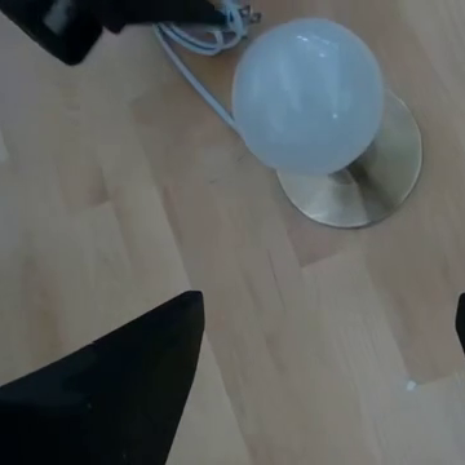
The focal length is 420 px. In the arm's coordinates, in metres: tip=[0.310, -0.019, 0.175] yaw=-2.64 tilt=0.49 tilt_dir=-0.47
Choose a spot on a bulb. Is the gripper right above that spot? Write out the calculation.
Bulb: at (308, 88)
Going straight down, the gripper lands at: (382, 273)
Error right in the image ≈ -0.016 m
Error up in the image ≈ 0.074 m
Image right, in the arm's axes = (cos(yaw), sin(yaw)) = (cos(-2.64), sin(-2.64)) = (-0.877, -0.481)
Image up, in the arm's axes = (-sin(yaw), cos(yaw)) = (0.481, -0.877)
Move = error right * image right + error up * image up = -0.016 * (-0.877, -0.481) + 0.074 * (0.481, -0.877) = (0.050, -0.057) m
Target = tip + move = (0.310, -0.019) + (0.050, -0.057) = (0.360, -0.076) m
Length of the move = sqrt(0.050^2 + (-0.057)^2) = 0.076 m
Lined up (within 0.02 m)? 0.076 >= 0.02, so no
